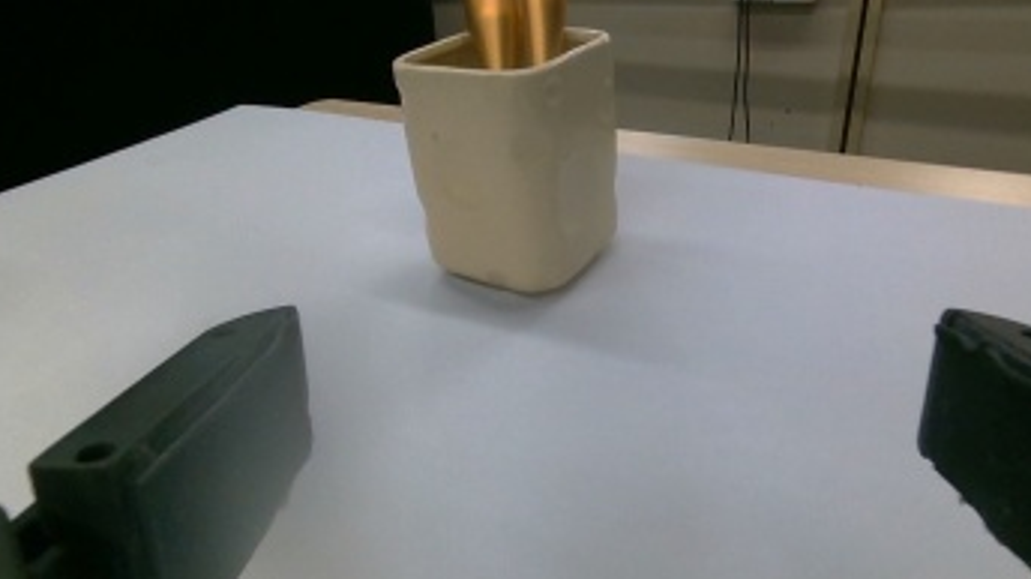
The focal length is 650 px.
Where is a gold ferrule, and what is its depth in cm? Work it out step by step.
Pixel: (496, 31)
Edge pixels: (468, 29), (519, 22)
Size in the image = √((519 - 468)² + (29 - 22)²) = 51 px
Real size ≈ 2.5 cm
Depth = focal length × real size / size in the image = 650 × 2.5 / 51 = 31.9 cm
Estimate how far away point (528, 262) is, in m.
0.300
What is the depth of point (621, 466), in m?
0.221
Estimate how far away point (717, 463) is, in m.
0.219
